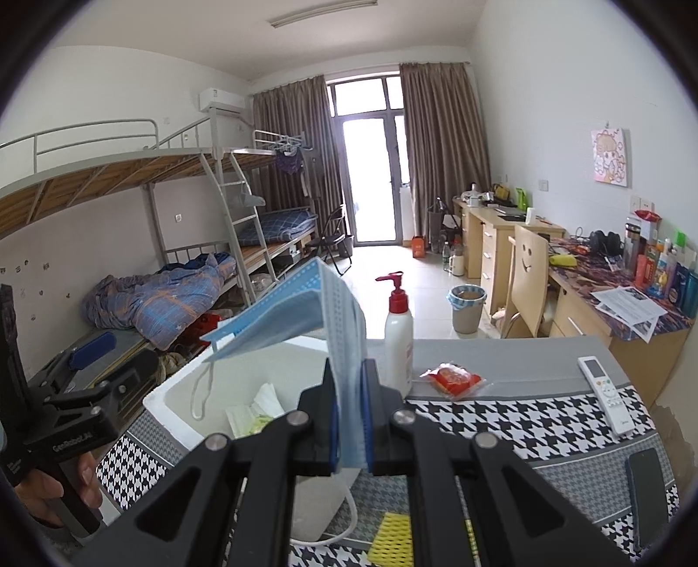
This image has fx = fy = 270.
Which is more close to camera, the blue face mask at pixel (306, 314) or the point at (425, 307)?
The blue face mask at pixel (306, 314)
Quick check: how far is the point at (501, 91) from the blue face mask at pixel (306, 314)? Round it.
About 11 feet
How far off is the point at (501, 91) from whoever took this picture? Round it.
About 6 feet
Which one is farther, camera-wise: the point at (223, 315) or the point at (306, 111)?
The point at (306, 111)
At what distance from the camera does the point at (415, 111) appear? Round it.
About 10 feet
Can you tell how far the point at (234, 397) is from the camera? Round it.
About 1 foot
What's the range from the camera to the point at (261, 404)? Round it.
About 1 foot
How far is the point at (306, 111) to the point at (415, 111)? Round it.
About 5 feet
